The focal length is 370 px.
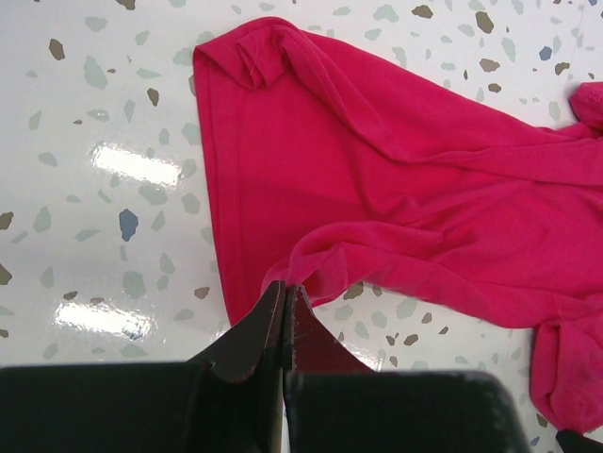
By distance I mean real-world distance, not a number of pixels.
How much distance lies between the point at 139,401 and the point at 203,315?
248mm

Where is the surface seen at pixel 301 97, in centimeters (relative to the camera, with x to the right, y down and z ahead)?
(-0.4, -10.1, 28.2)

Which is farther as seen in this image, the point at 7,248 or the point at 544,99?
the point at 544,99

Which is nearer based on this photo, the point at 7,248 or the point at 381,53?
the point at 7,248

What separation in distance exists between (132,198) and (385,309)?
21.2cm

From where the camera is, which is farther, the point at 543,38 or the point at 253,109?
the point at 543,38

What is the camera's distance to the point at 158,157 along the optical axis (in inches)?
10.18

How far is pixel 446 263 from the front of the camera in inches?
12.05

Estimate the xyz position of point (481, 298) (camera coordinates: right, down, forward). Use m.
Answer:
(0.150, 0.059, 0.314)

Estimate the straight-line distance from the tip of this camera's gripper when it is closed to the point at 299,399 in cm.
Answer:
11.7

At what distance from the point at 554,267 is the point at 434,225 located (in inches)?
5.19

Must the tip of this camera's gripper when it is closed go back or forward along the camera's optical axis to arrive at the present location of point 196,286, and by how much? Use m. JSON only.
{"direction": "forward", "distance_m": 0.117}

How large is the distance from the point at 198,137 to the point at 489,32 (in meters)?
0.273

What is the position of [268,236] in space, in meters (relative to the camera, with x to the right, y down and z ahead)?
(-0.030, 0.005, 0.277)

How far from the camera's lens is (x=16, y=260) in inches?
9.34

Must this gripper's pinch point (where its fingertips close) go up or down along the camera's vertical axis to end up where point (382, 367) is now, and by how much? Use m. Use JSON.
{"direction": "down", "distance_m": 0.090}

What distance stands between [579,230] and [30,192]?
0.455m

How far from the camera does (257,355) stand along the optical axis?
7.8 centimetres

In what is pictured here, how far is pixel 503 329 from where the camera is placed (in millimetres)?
333

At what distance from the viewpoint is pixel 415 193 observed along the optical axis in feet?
1.006

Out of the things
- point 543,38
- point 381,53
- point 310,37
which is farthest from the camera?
point 543,38

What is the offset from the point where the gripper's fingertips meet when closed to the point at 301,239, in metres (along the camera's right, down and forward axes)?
(0.003, -0.017, 0.135)

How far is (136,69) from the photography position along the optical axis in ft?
0.834

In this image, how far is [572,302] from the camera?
0.337 meters

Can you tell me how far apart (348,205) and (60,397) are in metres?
0.269

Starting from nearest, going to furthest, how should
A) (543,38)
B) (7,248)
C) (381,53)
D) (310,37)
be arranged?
(7,248) < (310,37) < (381,53) < (543,38)

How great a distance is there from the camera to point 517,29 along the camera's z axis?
334mm
